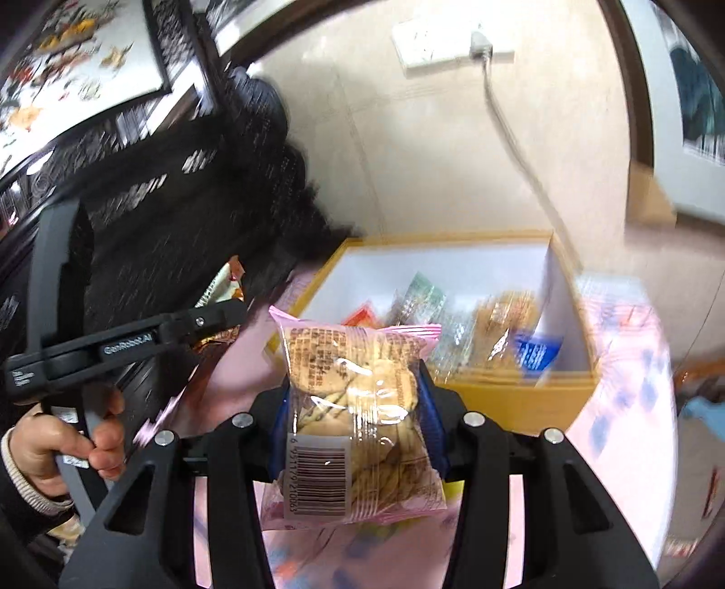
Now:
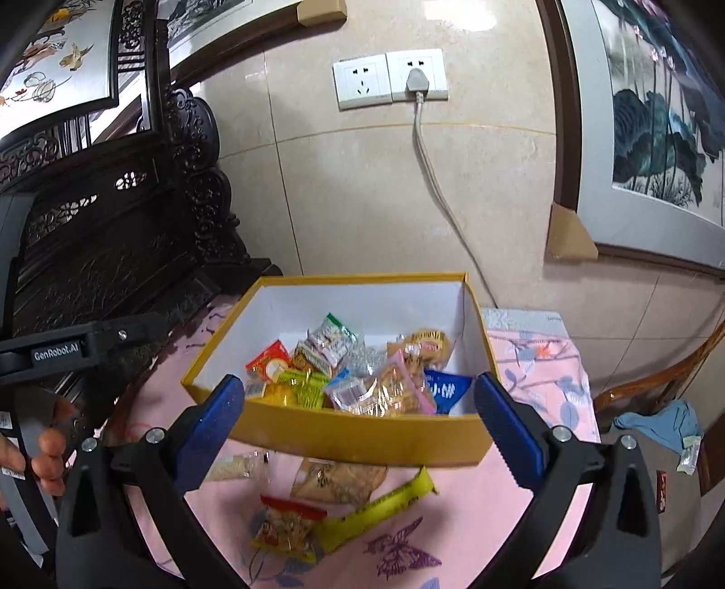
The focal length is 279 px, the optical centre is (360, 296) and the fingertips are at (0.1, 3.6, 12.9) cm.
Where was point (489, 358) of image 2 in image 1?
[581, 322]
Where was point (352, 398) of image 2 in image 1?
[446, 360]
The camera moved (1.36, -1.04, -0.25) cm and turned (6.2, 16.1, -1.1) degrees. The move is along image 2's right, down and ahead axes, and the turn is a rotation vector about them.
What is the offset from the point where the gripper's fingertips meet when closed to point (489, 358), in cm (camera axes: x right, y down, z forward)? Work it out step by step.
Same point in image 1: (581, 322)
Lens distortion: too large to triangulate
Depth by eye ≈ 24.8 cm
Right of the camera ≈ 12.6 cm
Down from the camera ≈ 6.1 cm
From the fingertips = (right, down, depth) − fingertips = (12.6, 6.1, 24.8) − (0.1, 3.6, 12.9) = (12.5, 2.5, 11.9) cm
Would closing now pinch that exact spot? no
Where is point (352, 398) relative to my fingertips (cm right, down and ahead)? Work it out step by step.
Same point in image 1: (446, 360)
Lens distortion: too large to triangulate
Depth by eye ≈ 26.8 cm
Right of the camera ≈ -0.8 cm
Down from the camera ≈ 10.2 cm
From the fingertips = (right, down, depth) − fingertips = (-0.8, 10.2, 26.8) − (0.1, 3.6, 12.9) = (-0.9, 6.6, 13.9) cm
Would closing now pinch that exact spot? no
